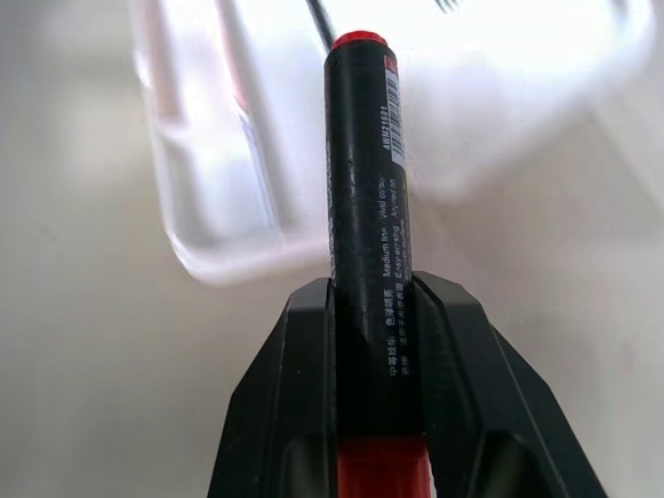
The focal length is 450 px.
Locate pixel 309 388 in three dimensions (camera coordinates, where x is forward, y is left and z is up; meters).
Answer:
(0.062, 0.003, -0.019)

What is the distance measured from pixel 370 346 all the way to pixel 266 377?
0.080ft

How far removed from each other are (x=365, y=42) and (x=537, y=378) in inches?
3.26

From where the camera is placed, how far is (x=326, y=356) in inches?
2.59

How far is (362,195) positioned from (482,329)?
0.126 ft

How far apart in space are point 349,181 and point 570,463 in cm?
6.4

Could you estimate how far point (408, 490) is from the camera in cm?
7.7

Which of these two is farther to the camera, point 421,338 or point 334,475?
point 421,338

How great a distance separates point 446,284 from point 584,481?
1.54 inches

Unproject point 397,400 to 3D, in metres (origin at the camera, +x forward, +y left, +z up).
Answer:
(0.079, -0.011, -0.027)

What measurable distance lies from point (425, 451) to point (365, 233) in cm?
4.2

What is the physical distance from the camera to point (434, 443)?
7.1cm

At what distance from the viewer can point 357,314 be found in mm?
86

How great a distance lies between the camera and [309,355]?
2.61 inches

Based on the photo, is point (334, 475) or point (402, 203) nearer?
point (334, 475)

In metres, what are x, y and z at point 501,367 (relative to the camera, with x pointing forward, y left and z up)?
(0.064, -0.024, -0.017)

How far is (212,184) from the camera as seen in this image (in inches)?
7.11

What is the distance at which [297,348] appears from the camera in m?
0.068

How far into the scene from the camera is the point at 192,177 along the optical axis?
0.183m

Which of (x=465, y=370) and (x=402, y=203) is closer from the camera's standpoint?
(x=465, y=370)

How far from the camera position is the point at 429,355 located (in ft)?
0.247
